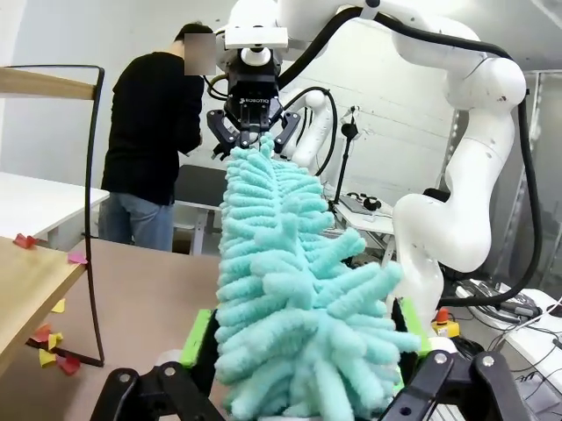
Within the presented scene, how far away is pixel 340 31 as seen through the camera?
2.948 metres

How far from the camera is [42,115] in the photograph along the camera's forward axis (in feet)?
4.894

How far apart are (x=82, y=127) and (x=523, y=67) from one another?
433.9cm

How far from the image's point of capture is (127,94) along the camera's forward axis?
1.202 m

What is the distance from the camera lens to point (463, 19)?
2.146 metres

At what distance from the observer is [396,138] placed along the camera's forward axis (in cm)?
339.2

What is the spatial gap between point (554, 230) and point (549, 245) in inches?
5.74

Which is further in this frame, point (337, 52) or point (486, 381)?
point (337, 52)

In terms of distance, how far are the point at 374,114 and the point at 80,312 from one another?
11.145 feet

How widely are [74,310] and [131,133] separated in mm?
979

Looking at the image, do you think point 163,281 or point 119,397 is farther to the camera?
point 163,281

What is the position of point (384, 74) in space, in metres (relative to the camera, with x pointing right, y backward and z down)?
(1.129, -3.150, -1.547)

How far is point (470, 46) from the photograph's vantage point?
431mm

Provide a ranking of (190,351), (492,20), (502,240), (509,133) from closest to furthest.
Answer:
(190,351) → (509,133) → (492,20) → (502,240)

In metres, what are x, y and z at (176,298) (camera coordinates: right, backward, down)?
(-0.190, -0.546, 0.151)

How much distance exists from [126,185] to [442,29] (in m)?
1.250

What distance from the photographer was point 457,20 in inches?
86.39

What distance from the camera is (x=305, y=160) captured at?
1643 millimetres

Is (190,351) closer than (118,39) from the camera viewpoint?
Yes

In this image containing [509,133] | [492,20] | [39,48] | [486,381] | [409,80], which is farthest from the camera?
[409,80]

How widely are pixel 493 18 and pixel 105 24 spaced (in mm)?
3263

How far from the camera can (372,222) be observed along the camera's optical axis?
180.9cm

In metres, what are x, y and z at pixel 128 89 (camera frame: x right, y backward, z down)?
(-0.662, -1.198, -0.545)
